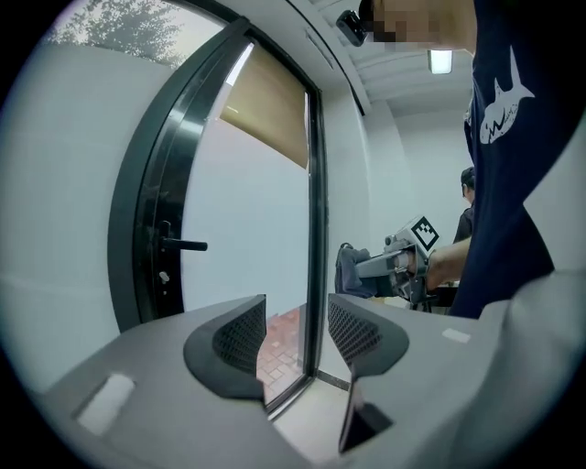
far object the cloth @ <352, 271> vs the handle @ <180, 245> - the handle
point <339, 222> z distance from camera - 87 cm
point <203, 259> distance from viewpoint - 38 cm
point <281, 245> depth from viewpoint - 66 cm
